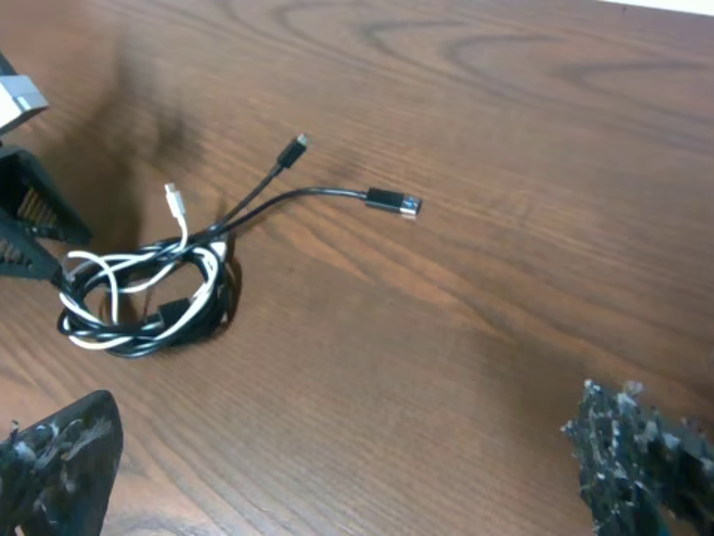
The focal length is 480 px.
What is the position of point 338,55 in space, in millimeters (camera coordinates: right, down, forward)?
(-19, -207, 468)

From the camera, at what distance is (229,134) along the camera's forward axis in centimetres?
43.6

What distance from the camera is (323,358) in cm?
31.6

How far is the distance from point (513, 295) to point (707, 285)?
0.114 meters

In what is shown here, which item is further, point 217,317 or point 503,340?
point 217,317

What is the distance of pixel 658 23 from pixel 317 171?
1.055 feet

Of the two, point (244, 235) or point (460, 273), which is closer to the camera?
point (460, 273)

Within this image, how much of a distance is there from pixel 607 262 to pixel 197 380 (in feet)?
0.926

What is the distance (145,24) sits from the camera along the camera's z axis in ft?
1.822

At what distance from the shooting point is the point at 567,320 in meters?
0.305

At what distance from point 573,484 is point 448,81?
1.075 feet

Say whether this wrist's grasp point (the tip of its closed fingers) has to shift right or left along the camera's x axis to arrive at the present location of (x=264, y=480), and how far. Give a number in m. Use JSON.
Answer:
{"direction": "left", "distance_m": 0.051}

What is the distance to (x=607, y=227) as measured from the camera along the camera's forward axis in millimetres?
333

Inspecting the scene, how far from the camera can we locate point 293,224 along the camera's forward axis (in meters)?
0.375

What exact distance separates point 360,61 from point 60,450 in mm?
447

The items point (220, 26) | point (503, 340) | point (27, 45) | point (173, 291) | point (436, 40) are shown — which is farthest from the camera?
point (27, 45)

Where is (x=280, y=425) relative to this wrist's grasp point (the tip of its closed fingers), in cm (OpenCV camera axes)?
(-4.4, 6.3, 20.4)

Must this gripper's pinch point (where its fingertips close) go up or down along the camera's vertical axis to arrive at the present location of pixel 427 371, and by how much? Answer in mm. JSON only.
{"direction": "down", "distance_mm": 30}

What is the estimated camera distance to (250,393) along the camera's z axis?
311 millimetres

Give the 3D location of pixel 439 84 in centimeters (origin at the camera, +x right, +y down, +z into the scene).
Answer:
(7.2, -16.2, 42.7)

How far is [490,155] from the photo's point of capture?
1.241 ft

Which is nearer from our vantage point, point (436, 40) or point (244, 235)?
point (244, 235)

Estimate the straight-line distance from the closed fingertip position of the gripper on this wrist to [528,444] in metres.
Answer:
0.214

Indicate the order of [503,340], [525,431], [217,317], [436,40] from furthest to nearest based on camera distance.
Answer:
[436,40] > [217,317] > [503,340] > [525,431]

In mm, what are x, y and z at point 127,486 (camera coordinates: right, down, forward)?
(-143, 136, 293)

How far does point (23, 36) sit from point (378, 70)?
480 mm

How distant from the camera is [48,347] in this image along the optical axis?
0.353 metres
